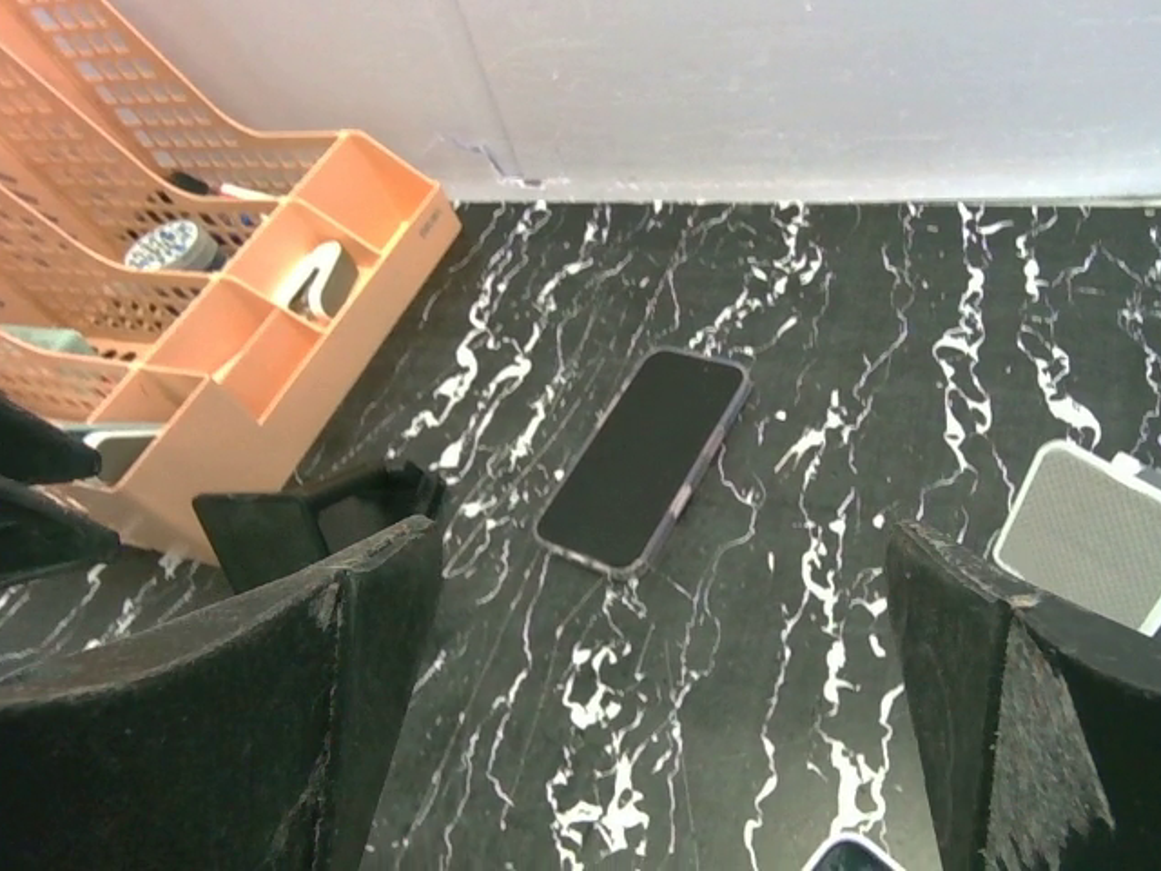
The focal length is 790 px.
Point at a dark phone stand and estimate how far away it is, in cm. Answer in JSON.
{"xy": [273, 530], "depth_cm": 37.9}
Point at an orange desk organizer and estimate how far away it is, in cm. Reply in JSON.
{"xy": [71, 117], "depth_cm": 57.2}
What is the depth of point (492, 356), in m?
0.550
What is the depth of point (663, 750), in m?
0.363
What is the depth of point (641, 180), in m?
0.628
